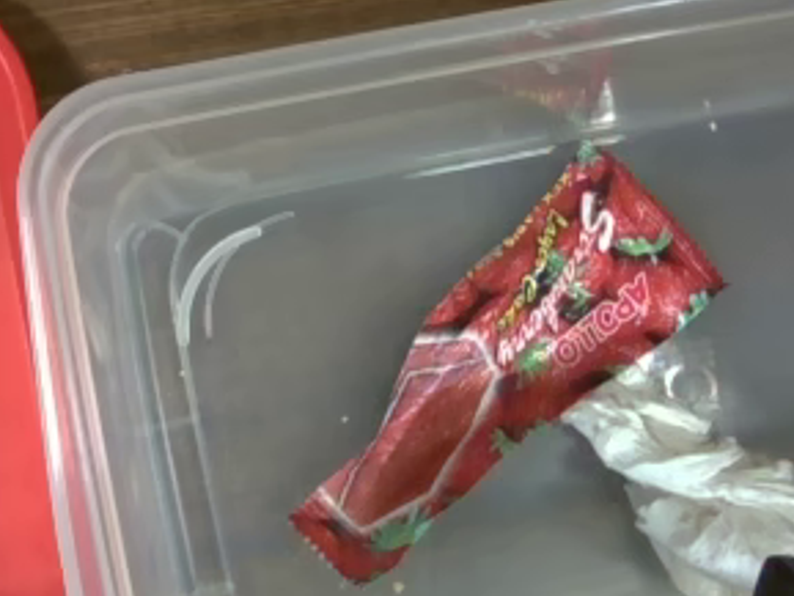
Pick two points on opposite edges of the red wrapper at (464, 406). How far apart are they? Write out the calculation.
Physical size ≈ 13.6 cm
Endpoints: (319, 552), (663, 208)
Size in the image = √((663 − 319)² + (552 − 208)²) = 486 px
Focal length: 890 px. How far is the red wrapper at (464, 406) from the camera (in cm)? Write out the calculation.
Depth = focal length × physical size / size in the image = 890 × 13.6 / 486 = 24.9 cm
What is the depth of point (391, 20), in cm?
26.5
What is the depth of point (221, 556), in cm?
24.2
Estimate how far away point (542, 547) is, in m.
0.258
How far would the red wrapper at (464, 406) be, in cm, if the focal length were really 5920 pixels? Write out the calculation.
Depth = focal length × physical size / size in the image = 5920 × 13.6 / 486 = 165.7 cm
